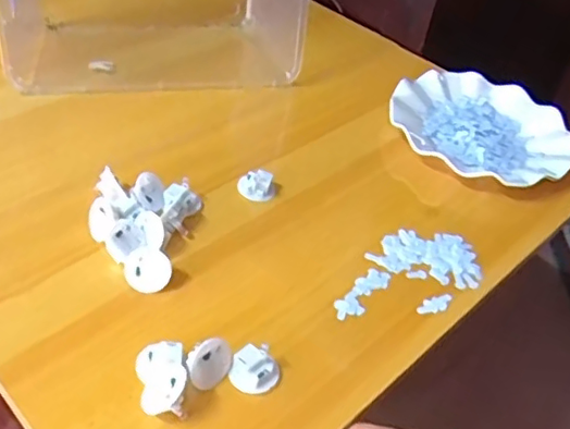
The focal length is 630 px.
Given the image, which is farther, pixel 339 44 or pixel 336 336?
pixel 339 44

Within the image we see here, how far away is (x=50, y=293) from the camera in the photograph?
44.4 centimetres

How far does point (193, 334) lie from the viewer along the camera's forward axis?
1.457ft

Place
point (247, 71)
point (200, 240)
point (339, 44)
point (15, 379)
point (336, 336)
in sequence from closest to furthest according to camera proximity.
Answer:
point (15, 379) < point (336, 336) < point (200, 240) < point (247, 71) < point (339, 44)

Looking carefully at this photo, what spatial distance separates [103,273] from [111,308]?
3.1cm

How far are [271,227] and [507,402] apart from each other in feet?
2.197

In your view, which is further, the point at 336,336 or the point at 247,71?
the point at 247,71

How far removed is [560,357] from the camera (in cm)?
109.2

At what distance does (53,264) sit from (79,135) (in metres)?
0.185

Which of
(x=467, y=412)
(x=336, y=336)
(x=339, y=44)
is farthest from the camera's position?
(x=467, y=412)

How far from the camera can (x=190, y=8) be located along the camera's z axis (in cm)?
95.9

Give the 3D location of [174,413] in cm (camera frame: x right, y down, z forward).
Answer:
(-6.8, 12.1, 39.0)

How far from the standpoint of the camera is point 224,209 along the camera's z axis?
0.540 m

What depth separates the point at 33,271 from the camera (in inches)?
17.95

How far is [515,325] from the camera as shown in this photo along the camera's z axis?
1.108 meters

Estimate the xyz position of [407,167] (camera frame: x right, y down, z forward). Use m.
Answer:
(0.121, -0.047, 0.634)

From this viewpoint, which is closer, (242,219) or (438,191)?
(242,219)

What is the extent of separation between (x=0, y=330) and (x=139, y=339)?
0.298 feet

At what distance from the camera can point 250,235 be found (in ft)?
1.731

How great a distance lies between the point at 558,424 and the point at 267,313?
748 mm

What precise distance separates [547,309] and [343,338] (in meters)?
0.797

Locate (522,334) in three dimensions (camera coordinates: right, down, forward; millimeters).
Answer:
(401, 203, 1102)

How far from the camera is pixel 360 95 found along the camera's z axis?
71.4 centimetres
